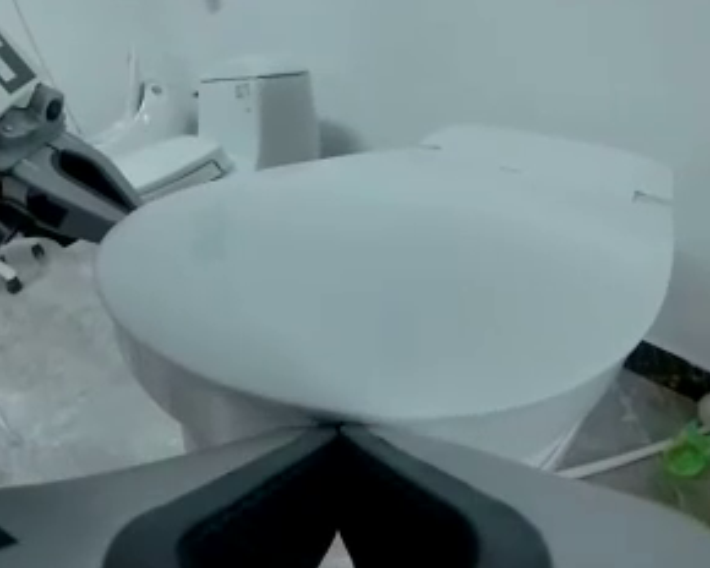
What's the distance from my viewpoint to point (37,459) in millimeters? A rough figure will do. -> 658 mm.
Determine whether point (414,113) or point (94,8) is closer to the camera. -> Point (414,113).
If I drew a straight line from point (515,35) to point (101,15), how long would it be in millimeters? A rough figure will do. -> 2331 mm.
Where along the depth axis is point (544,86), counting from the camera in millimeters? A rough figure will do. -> 619 mm.
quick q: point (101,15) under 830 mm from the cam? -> No.
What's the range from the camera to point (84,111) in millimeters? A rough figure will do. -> 1793 mm.
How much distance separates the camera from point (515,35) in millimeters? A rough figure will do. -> 602 mm.
